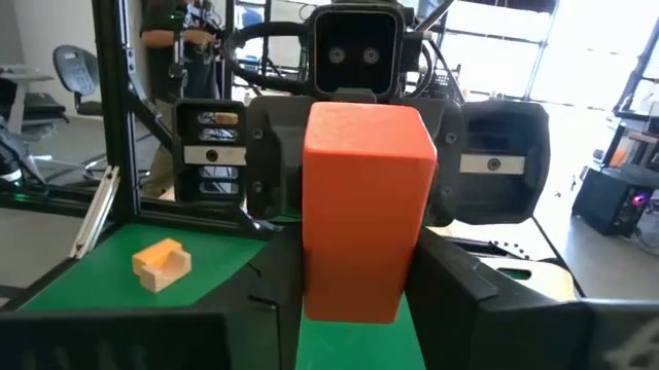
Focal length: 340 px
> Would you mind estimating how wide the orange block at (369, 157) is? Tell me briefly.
Around 3.0 centimeters, I'd say.
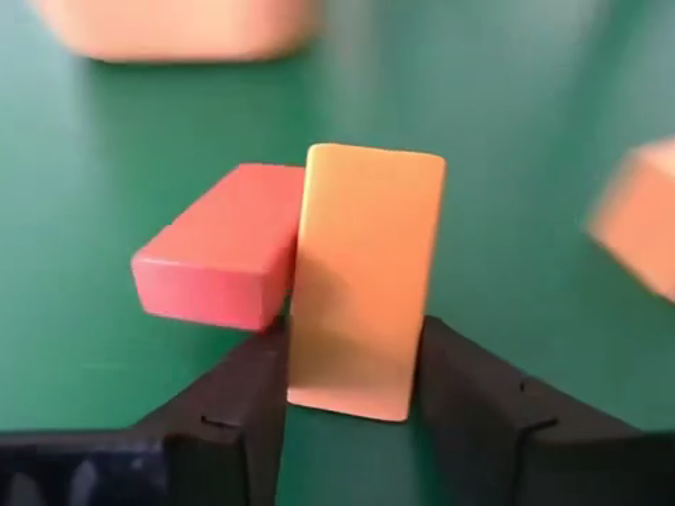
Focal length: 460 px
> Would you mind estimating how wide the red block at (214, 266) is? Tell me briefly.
Around 2.8 centimeters, I'd say.
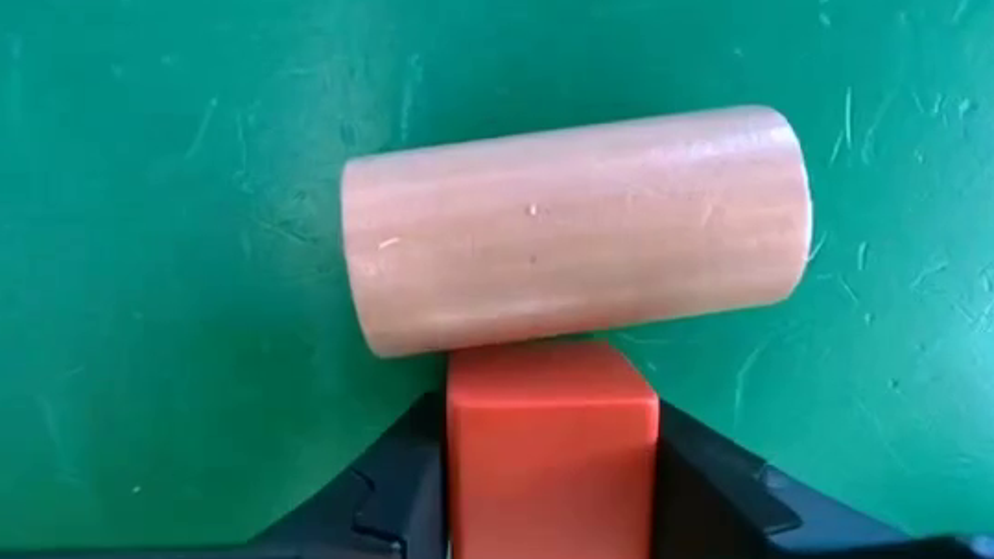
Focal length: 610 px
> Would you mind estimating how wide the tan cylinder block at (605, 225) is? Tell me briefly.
Around 2.8 centimeters, I'd say.
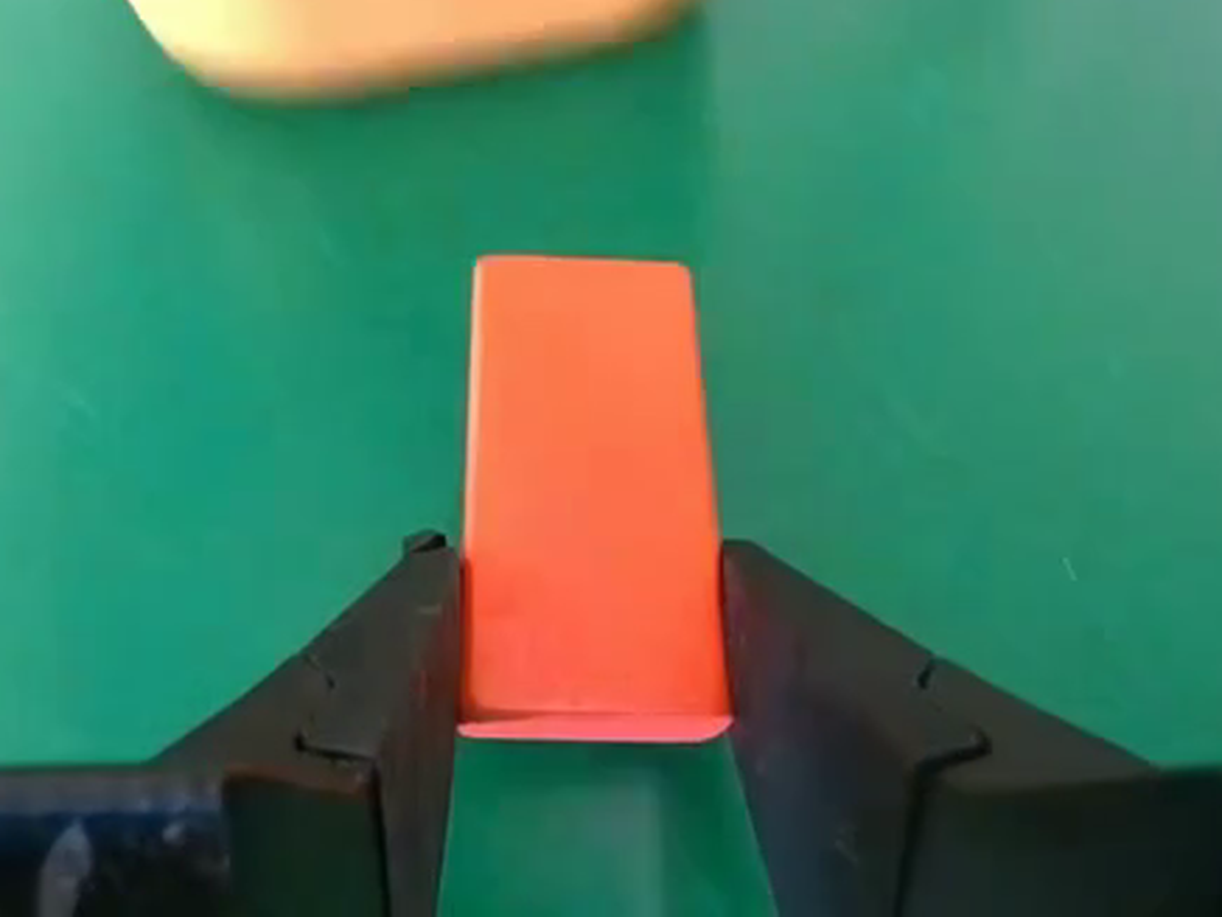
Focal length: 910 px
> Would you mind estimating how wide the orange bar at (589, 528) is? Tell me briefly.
Around 2.8 centimeters, I'd say.
